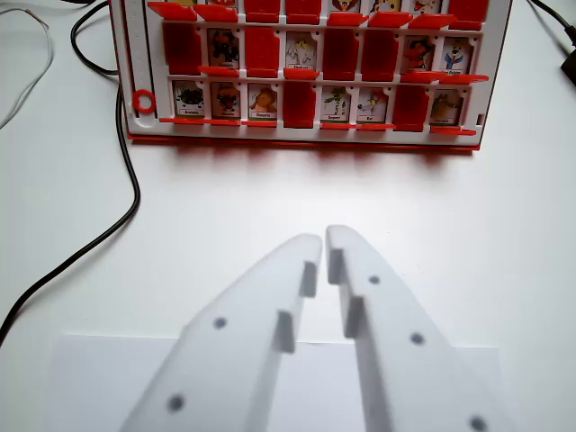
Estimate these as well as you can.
Camera-to-spot at pixel (358, 283) range in cm? Roughly is fine. Reply in plain English.
The spot at pixel (358, 283) appears at a camera distance of 8 cm.

Camera-to-spot at pixel (325, 379) range in cm? Roughly is fine. Reply in plain English.
The spot at pixel (325, 379) appears at a camera distance of 20 cm.

Camera-to-spot at pixel (218, 341) range in cm? Roughly is fine. Reply in plain English.
The spot at pixel (218, 341) appears at a camera distance of 6 cm.

Camera-to-spot at pixel (143, 161) range in cm? Roughly is fine. Reply in plain English.
The spot at pixel (143, 161) appears at a camera distance of 27 cm.

Camera-to-spot at pixel (340, 372) range in cm? Roughly is fine. Reply in plain English.
The spot at pixel (340, 372) appears at a camera distance of 20 cm.

Camera-to-spot at pixel (122, 24) range in cm? Roughly is fine. Reply in plain English.
The spot at pixel (122, 24) appears at a camera distance of 24 cm.

Estimate the distance that separates the spot at pixel (122, 24) and the spot at pixel (358, 283). Give it in cm. Roughly is fine. Reply in plain English.
Between the spot at pixel (122, 24) and the spot at pixel (358, 283), the distance is 27 cm.

